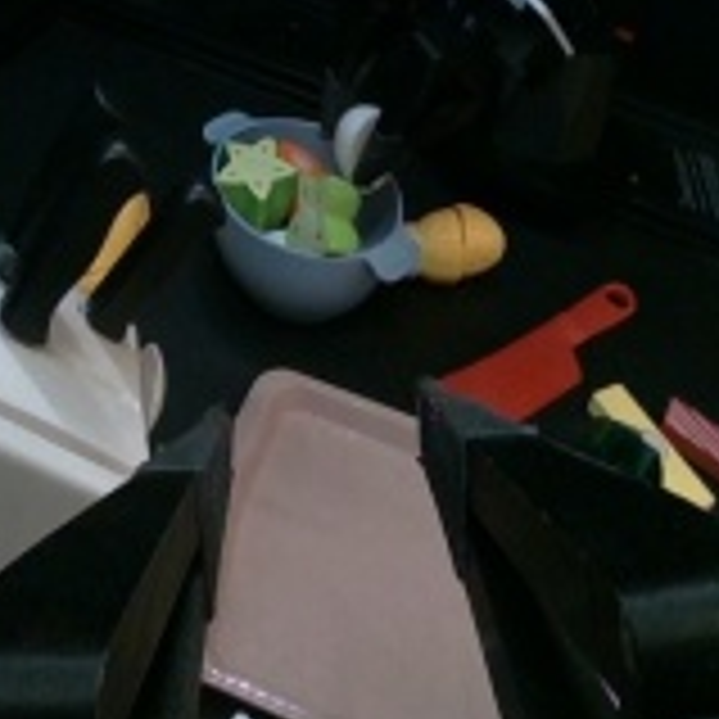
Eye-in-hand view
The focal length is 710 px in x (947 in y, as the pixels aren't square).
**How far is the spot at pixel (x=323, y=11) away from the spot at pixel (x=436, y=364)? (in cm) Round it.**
45

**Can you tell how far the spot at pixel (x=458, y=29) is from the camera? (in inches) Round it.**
14

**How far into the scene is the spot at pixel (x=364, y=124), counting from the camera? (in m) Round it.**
0.41

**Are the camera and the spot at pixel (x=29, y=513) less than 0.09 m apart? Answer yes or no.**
No.

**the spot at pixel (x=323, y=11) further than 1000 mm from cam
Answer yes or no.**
No.

